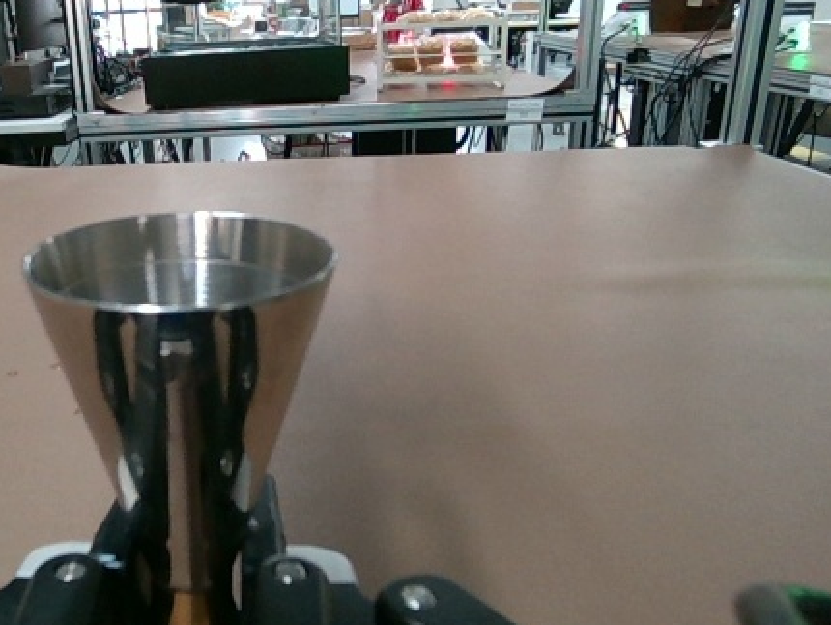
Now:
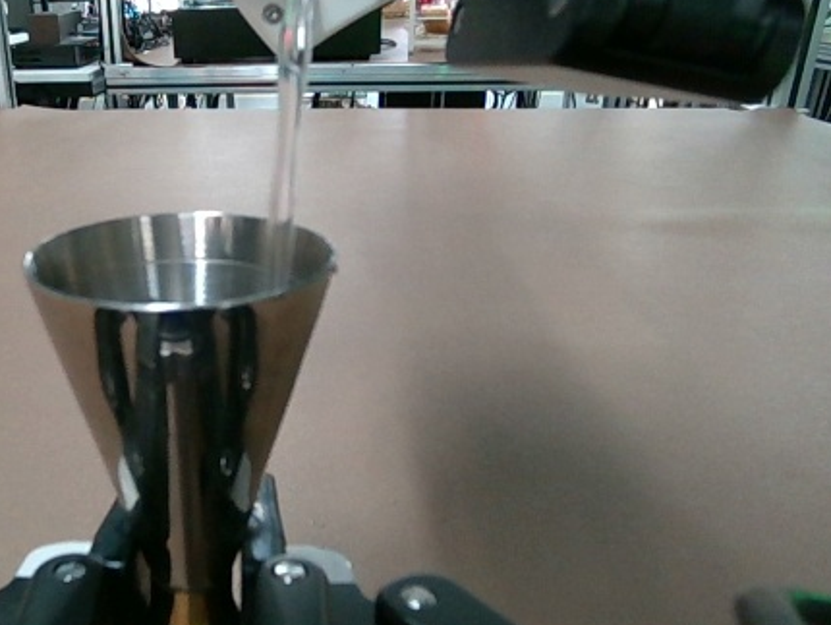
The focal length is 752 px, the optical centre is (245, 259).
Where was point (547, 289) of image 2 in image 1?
[513, 361]
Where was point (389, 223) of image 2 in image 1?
[358, 289]
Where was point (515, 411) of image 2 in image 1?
[480, 504]
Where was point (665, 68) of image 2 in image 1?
moved
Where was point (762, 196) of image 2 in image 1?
[720, 245]
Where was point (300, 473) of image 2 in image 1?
hidden
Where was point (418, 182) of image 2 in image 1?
[387, 241]
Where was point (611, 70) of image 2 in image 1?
moved
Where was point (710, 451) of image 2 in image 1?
[669, 543]
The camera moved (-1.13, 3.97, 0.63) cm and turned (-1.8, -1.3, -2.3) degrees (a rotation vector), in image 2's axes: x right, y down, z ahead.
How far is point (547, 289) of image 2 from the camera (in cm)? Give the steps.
Match in image 1: (513, 361)
Lens distortion: small
Without the rotation = (513, 361) rotated by (1.8, 1.3, 2.3) degrees = (527, 349)
Disparity in y = 349 − 289 = 60 px
Pixels from centre = 349 − 259 = 90 px
Depth = (focal length × move down − pixels from centre × move ahead) ÷ disparity = (752 × 3.97 − 90 × 0.63) ÷ 60 = (2985.44 − 56.7) ÷ 60 = 2928.74 ÷ 60 = 48.8 cm
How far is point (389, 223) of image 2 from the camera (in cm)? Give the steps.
Match in image 1: (358, 289)
Lens distortion: small
Without the rotation = (358, 289) rotated by (1.8, 1.3, 2.3) degrees = (375, 270)
Disparity in y = 270 − 223 = 47 px
Pixels from centre = 270 − 259 = 11 px
Depth = (focal length × move down − pixels from centre × move ahead) ÷ disparity = (752 × 3.97 − 11 × 0.63) ÷ 47 = (2985.44 − 6.93) ÷ 47 = 2978.51 ÷ 47 = 63.4 cm
